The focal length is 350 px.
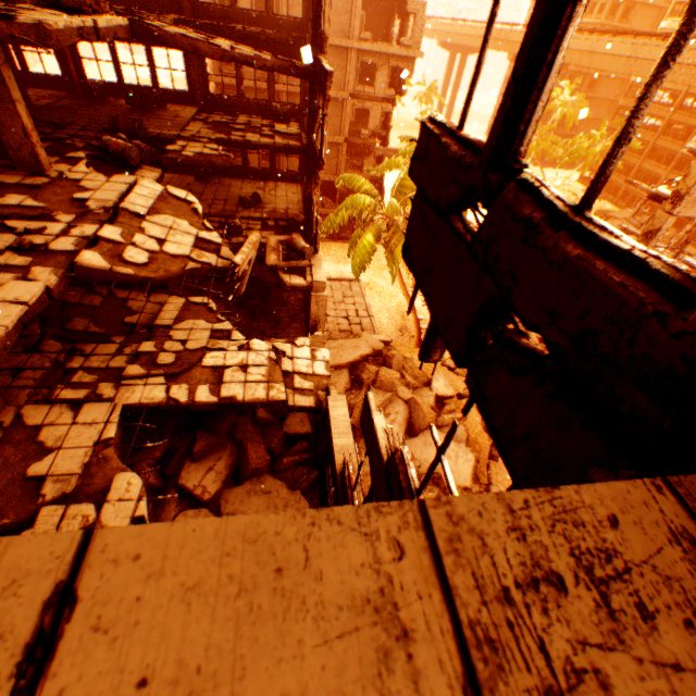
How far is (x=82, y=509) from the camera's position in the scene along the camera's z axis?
6066 mm

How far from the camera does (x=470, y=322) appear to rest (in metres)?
2.17

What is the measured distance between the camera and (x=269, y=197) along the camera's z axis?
17.0 metres

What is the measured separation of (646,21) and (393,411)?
276 feet

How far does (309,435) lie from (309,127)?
11155 millimetres

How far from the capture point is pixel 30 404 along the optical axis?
745 cm

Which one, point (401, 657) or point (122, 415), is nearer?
point (401, 657)

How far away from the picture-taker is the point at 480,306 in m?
2.07

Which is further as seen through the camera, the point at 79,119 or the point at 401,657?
the point at 79,119

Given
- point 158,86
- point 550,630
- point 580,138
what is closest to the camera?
point 550,630

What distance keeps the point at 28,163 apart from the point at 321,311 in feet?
28.0

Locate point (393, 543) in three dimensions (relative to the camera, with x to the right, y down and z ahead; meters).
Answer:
(0.08, 0.33, 0.60)

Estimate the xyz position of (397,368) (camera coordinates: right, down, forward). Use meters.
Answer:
(3.03, 1.23, 21.34)

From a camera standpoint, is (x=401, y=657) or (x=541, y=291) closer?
(x=401, y=657)

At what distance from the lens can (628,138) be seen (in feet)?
4.24

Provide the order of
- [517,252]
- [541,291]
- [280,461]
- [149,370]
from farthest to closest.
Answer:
[280,461], [149,370], [517,252], [541,291]

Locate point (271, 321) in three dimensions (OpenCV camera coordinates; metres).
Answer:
(-3.20, -1.11, 14.52)

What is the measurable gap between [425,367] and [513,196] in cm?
2207

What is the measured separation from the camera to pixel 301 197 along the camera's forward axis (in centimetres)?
1750

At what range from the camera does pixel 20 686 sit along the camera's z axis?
425mm

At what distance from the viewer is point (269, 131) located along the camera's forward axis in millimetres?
14625

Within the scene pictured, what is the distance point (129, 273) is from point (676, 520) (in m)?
7.68

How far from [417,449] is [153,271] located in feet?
47.9
